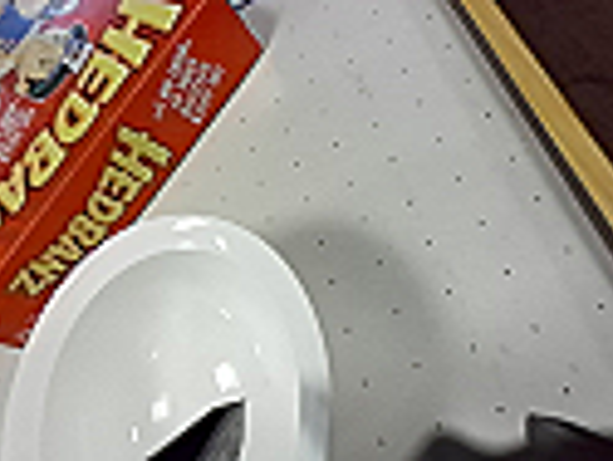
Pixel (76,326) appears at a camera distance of 20 cm.
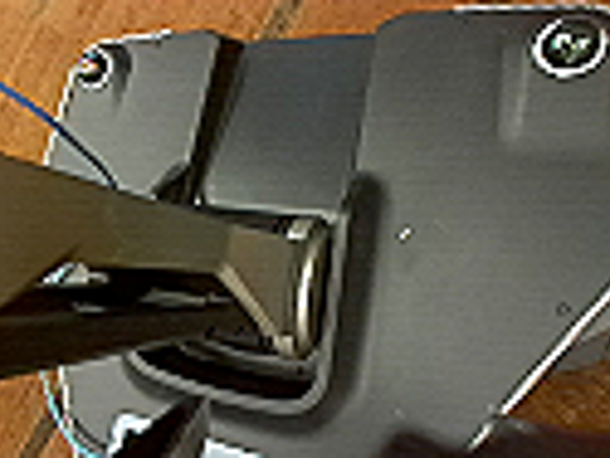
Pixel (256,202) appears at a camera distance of 48 cm.
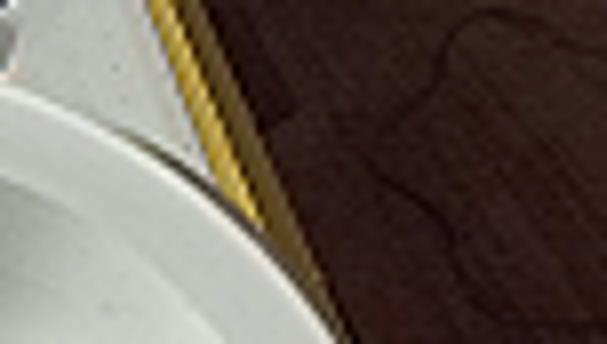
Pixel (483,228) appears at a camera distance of 109 cm.
